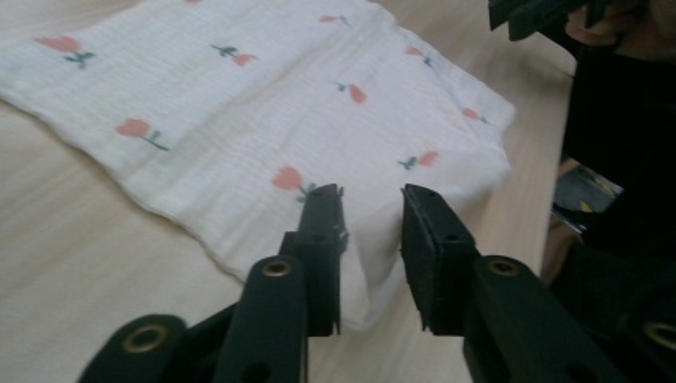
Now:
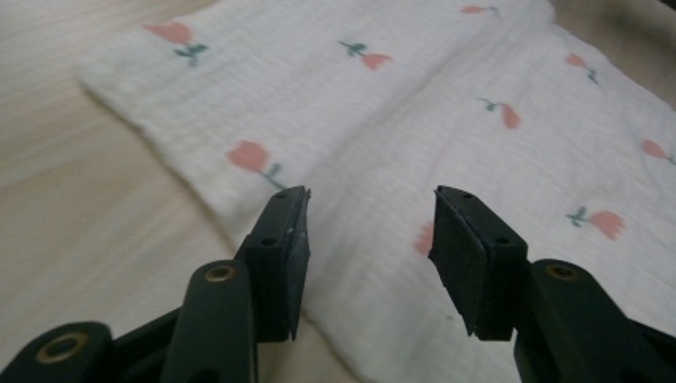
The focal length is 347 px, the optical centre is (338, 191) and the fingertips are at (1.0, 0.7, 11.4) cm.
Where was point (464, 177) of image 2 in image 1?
[317, 138]
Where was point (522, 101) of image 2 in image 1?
[368, 83]
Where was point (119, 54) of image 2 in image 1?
[13, 61]
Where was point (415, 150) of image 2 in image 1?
[277, 120]
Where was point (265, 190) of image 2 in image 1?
[148, 149]
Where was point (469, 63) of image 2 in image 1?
[325, 57]
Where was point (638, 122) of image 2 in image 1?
[460, 95]
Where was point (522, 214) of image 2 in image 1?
[361, 162]
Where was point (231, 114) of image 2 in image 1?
[119, 101]
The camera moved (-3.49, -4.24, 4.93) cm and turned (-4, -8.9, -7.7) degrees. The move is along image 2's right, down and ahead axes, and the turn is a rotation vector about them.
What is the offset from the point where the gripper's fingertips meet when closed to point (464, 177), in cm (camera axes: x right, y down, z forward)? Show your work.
Same point in image 1: (317, 138)
Lens distortion: small
Corrected for the turn = (317, 138) rotated by (4, 8.9, 7.7) degrees = (380, 114)
Shift in x = 380 − 464 = -84 px
Pixels from centre = 380 − 338 = 42 px
Depth = (focal length × move right − pixels from centre × move ahead) ÷ shift = (347 × (-3.49) − 42 × 4.93) ÷ (-84) = (-1211.03 − 207.06) ÷ (-84) = -1418.09 ÷ (-84) = 16.9 cm
Right of the camera = (x − centre x) × depth ÷ focal length = (464 − 338) × 16.9 ÷ 347 = 6.1 cm
Down from the camera = (y − centre y) × depth ÷ focal length = (177 − 191) × 16.9 ÷ 347 = -0.7 cm
Offset = (right, down, depth) − fingertips = (6.1, -0.7, 16.9) − (1.0, 0.7, 11.4) = (5.1, -1.4, 5.5) cm
Between the fingers? no
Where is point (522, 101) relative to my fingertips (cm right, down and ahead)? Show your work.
Same point in image 1: (368, 83)
Lens distortion: small
Corrected for the turn = (368, 83) rotated by (4, 8.9, 7.7) degrees = (442, 61)
Shift in x = 442 − 522 = -80 px
Pixels from centre = 442 − 338 = 104 px
Depth = (focal length × move right − pixels from centre × move ahead) ÷ shift = (347 × (-3.49) − 104 × 4.93) ÷ (-80) = (-1211.03 − 512.72) ÷ (-80) = -1723.75 ÷ (-80) = 21.5 cm
Right of the camera ≈ 11.5 cm
Down from the camera ≈ -5.7 cm
Offset = (right, down, depth) − fingertips = (11.5, -5.7, 21.5) − (1.0, 0.7, 11.4) = (10.5, -6.4, 10.1) cm
Between the fingers? no
